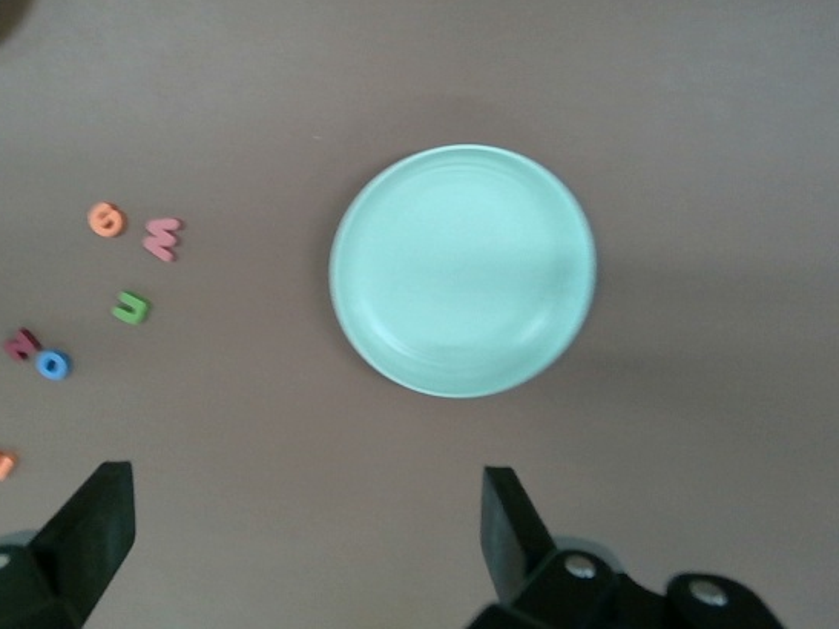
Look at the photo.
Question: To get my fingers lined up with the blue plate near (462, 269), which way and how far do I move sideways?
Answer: Right: 10.1 centimeters.

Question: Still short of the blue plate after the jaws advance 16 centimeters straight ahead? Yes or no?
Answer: Yes.

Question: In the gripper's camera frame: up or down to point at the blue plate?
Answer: Up.

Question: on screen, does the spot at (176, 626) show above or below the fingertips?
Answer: Below.

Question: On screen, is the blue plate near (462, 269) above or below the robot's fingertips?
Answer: Above.

